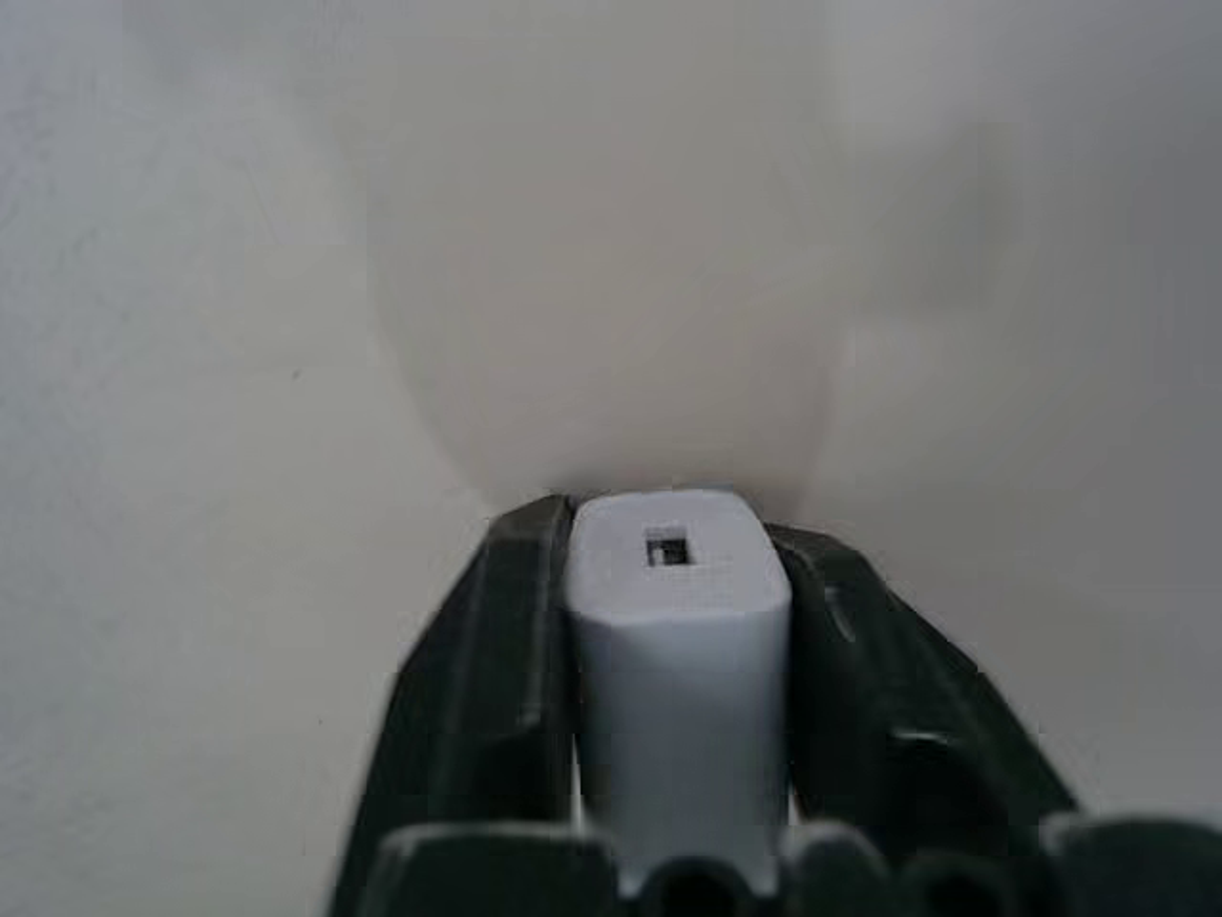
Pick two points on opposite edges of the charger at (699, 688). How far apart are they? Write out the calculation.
Real span ≈ 2.1 cm
Opposite edges: (579, 688), (785, 688)
Span in pixels = 785 - 579 = 206 px
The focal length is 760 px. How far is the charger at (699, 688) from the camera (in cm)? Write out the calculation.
Depth = focal length × real span / span in pixels = 760 × 2.1 / 206 = 7.7 cm
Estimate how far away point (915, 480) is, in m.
0.103
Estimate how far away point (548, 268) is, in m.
0.094
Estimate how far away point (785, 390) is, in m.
0.099
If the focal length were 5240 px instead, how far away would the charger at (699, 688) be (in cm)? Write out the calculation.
Depth = focal length × real span / span in pixels = 5240 × 2.1 / 206 = 53.4 cm
